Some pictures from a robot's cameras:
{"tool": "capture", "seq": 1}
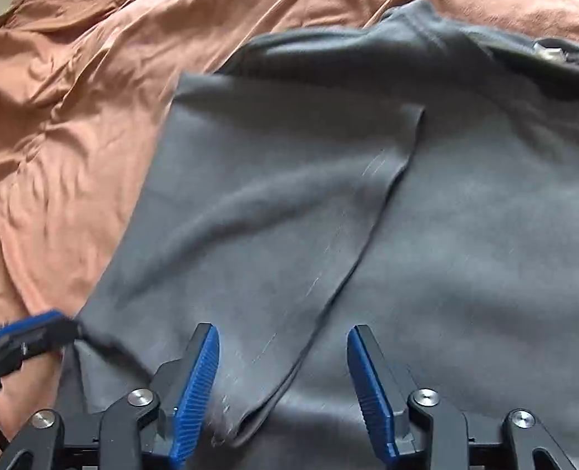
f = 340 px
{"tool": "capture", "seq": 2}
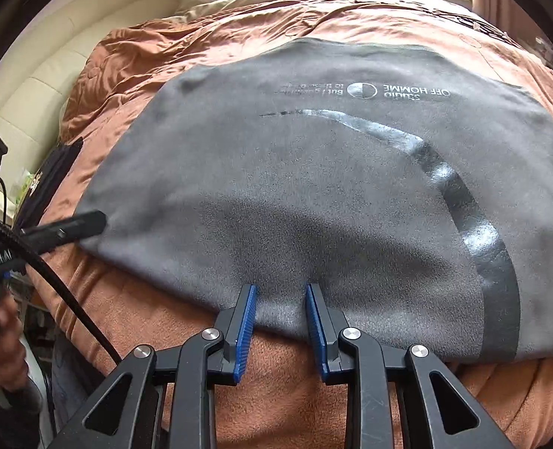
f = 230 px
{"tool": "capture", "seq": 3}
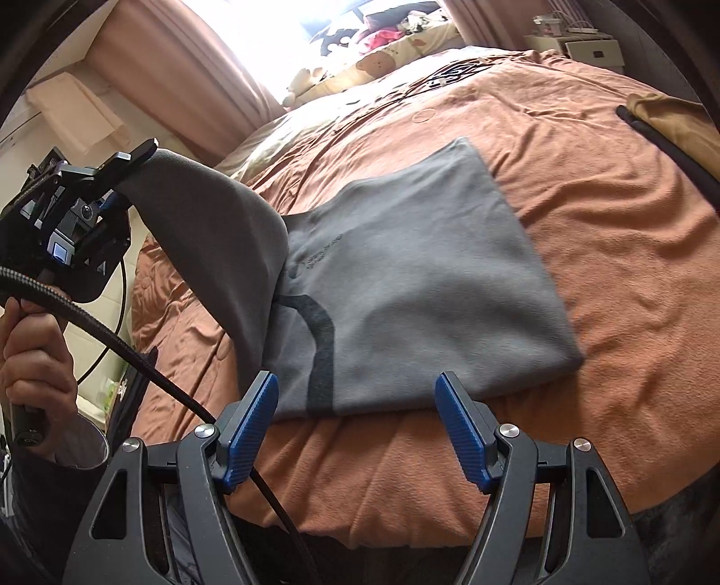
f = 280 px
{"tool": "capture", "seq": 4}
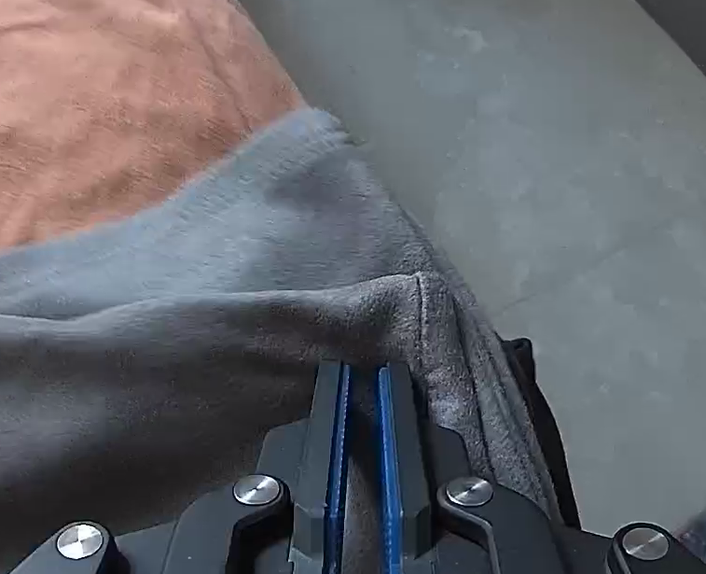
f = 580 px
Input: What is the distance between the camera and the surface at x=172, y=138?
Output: 24.6 cm.
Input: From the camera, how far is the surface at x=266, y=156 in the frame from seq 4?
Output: 17.0 cm.
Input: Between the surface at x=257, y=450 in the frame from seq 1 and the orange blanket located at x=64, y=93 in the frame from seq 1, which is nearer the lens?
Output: The surface at x=257, y=450 in the frame from seq 1.
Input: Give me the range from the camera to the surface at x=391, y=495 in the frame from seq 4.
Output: 8.9 cm.
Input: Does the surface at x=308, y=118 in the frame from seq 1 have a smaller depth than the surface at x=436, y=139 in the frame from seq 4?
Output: Yes.
